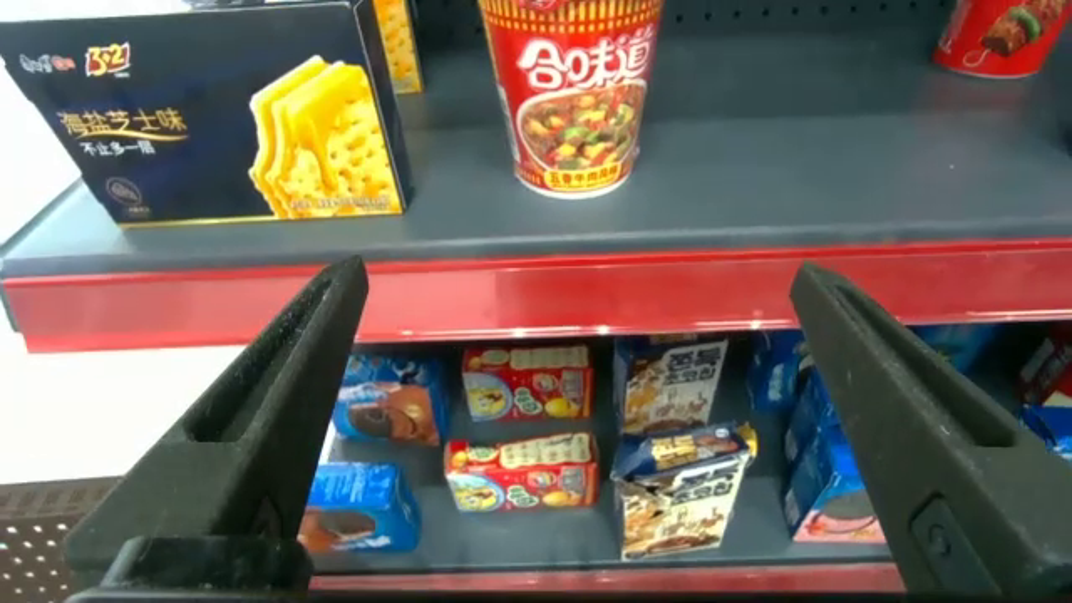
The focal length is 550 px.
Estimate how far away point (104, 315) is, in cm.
27.8
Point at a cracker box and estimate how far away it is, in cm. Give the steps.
Pixel: (226, 109)
Endpoints: (49, 126), (395, 103)
Apparent span = sqrt((395 - 49)^2 + (126 - 103)^2) = 347 px
Actual span: about 16.3 cm
Depth = focal length * actual span / apparent span = 550 * 16.3 / 347 = 25.8 cm
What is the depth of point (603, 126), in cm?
27.0
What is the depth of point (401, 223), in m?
0.286
